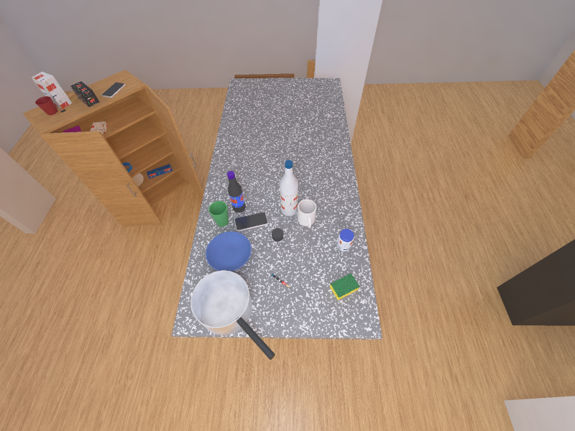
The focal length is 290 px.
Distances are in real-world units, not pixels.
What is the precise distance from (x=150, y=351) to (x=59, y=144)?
1329 mm

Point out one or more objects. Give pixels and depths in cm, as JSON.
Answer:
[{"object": "bottle", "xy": [236, 193], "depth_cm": 121.9}, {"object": "mug", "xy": [306, 208], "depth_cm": 130.6}, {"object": "pot", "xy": [225, 306], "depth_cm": 108.2}]

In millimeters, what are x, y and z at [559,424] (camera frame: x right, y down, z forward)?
(1214, 935, 1285)

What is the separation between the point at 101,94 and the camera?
1.77 meters

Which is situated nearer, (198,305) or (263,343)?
(263,343)

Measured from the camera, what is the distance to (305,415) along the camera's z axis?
1.60m

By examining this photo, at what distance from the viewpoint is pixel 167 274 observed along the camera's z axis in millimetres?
2083

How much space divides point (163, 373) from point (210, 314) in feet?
3.25

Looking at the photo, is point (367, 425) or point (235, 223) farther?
point (367, 425)

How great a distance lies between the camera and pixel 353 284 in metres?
1.09

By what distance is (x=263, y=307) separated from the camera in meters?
1.08

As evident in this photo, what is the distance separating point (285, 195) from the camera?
1196mm

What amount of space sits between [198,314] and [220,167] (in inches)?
30.10

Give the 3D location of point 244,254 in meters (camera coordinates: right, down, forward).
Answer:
(-0.178, 0.163, 1.197)

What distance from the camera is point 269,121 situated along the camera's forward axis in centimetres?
170.4

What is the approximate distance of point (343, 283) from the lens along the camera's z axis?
1.09 metres

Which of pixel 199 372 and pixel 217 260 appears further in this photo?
pixel 199 372

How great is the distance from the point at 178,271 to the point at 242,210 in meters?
1.06
